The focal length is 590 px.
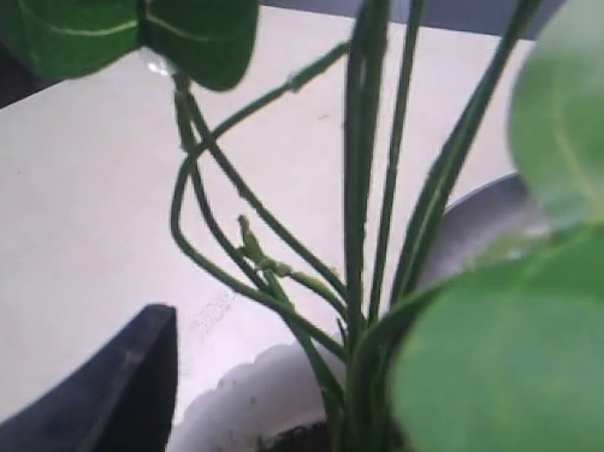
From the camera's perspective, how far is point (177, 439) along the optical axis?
18.8 cm

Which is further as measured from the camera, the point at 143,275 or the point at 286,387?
the point at 143,275

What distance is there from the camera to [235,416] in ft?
0.65

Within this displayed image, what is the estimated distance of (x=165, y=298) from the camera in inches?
14.28

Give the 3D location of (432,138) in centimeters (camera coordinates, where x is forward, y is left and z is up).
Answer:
(44.3, -9.8, 6.5)

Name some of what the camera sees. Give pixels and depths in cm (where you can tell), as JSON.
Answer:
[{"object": "stems", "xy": [356, 224]}, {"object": "pot", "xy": [231, 429], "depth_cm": 19.6}]

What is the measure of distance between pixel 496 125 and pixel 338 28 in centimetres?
30.8

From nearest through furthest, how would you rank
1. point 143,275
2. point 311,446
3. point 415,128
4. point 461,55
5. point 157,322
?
1. point 157,322
2. point 311,446
3. point 143,275
4. point 415,128
5. point 461,55

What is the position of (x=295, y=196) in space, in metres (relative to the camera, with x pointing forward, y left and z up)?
(0.419, 0.005, 0.021)

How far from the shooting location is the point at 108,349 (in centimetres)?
9.6

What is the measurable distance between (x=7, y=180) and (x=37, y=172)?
29 mm

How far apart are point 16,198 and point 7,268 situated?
109 mm

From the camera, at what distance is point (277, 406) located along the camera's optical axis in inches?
7.98

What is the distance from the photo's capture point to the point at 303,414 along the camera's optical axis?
204 mm

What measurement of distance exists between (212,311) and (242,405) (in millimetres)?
148

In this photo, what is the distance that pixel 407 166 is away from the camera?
1.382 ft

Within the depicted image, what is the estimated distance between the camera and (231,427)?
0.645ft
